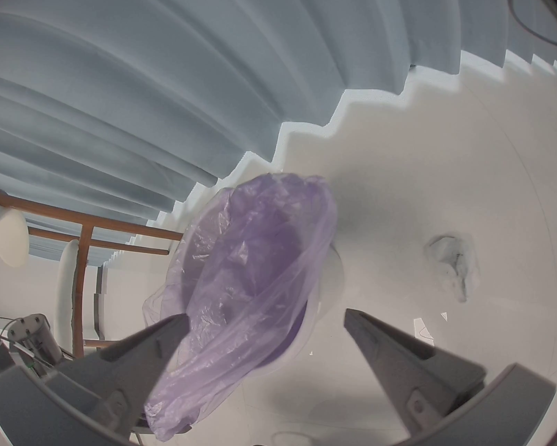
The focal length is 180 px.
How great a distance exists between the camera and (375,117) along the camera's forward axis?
1.197 ft

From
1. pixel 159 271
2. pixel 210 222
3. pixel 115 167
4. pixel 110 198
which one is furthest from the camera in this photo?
pixel 159 271

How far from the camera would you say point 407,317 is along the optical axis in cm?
25.5

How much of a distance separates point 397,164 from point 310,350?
435mm

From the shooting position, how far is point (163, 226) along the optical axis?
0.85m

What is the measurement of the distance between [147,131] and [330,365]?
2.303ft

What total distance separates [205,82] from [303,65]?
19.7cm

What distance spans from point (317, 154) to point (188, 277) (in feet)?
1.31

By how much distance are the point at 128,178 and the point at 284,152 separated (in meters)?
0.55

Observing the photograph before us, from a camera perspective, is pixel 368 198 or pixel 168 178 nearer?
pixel 368 198

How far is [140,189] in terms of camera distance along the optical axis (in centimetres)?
61.8

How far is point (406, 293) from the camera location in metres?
0.27

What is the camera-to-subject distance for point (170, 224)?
2.641 ft

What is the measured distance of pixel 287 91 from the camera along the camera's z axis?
0.37 m

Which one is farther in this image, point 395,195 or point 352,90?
point 352,90

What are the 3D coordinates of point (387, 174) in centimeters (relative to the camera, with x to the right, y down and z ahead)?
(22.7, -10.0, 33.2)

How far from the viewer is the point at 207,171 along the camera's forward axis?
564 millimetres

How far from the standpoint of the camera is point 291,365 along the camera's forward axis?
0.35m

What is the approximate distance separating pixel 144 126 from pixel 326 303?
1.976ft

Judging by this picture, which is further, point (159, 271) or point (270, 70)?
point (159, 271)

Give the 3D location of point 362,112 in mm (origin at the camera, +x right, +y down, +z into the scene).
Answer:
(214, -278, 386)

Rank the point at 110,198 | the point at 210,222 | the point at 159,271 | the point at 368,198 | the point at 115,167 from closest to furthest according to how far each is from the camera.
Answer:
1. the point at 210,222
2. the point at 368,198
3. the point at 115,167
4. the point at 110,198
5. the point at 159,271

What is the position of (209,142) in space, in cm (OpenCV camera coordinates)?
(-20.2, -24.1, 48.3)
